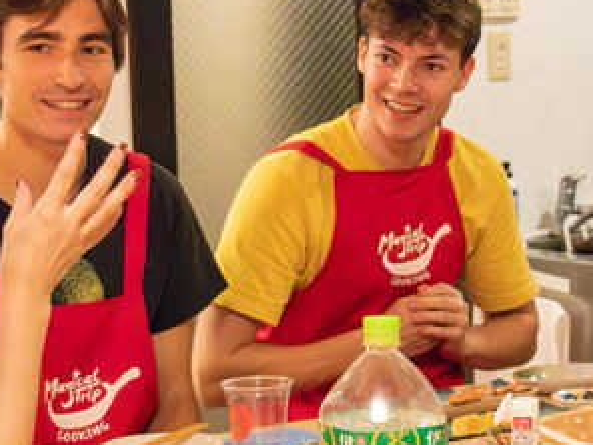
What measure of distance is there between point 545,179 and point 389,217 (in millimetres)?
2062

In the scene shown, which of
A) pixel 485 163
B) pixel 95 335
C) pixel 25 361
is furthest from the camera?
pixel 485 163

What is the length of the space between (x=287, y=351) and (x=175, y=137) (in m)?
1.70

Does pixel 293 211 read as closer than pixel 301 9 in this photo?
Yes

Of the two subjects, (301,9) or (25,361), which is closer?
(25,361)

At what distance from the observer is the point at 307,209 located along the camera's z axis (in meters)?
3.03

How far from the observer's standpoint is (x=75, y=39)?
2.69 metres

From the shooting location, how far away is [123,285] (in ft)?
8.94

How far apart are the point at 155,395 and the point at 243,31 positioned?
207cm

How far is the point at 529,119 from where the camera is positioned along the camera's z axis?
5037 mm

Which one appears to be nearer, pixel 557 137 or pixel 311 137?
pixel 311 137

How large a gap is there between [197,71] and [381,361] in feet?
9.06

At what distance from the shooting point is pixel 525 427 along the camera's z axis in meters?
1.95

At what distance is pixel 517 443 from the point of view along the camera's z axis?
77.8 inches

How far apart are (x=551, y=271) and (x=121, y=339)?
7.27 feet

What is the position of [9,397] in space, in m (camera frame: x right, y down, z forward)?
(-0.31, 0.19, 1.80)

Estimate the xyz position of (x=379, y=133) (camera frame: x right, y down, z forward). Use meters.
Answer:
(0.16, -0.17, 3.10)

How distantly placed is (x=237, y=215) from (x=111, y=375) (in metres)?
0.46

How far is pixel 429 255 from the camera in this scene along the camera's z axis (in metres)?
3.15

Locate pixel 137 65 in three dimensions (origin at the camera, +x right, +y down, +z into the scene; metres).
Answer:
(-0.43, -0.43, 4.49)

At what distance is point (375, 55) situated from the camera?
3069 mm

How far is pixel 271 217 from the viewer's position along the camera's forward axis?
300 centimetres

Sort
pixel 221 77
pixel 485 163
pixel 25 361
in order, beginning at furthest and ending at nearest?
1. pixel 221 77
2. pixel 485 163
3. pixel 25 361
